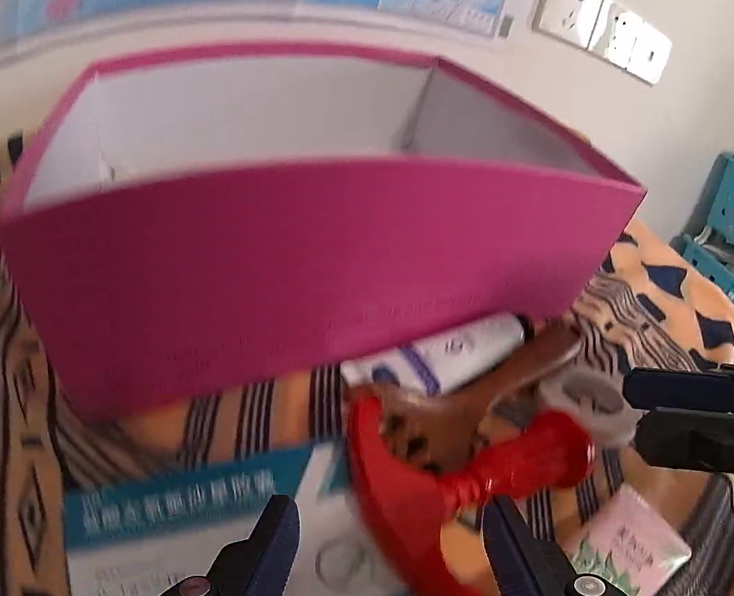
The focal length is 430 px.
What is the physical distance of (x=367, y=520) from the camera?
124 millimetres

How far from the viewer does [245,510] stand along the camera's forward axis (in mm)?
123

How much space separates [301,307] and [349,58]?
0.859ft

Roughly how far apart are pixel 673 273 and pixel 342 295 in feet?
1.23

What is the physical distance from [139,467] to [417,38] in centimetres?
42.0

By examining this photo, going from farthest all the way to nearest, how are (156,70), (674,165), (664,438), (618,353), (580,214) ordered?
(674,165)
(156,70)
(618,353)
(580,214)
(664,438)

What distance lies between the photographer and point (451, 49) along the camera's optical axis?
0.39m

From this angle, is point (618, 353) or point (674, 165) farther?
point (674, 165)

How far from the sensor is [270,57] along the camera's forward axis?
299 millimetres

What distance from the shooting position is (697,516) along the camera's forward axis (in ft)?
0.51

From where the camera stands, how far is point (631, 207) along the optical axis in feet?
0.68

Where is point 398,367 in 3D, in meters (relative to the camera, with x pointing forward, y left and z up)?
(0.193, -0.014, -0.031)

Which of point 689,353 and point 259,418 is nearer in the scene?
point 259,418

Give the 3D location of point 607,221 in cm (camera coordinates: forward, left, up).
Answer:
(20.9, -12.9, 4.8)

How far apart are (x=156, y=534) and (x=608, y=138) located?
66.7 centimetres

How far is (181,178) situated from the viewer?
10.9 cm

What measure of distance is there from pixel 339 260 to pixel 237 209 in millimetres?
45

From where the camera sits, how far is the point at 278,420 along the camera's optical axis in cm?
17.4

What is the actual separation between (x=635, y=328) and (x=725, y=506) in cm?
14.7

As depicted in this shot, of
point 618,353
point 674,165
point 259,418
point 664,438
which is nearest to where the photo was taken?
point 664,438

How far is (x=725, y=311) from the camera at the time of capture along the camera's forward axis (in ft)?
1.10

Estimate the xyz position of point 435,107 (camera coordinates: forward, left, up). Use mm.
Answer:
(367, -59, 179)
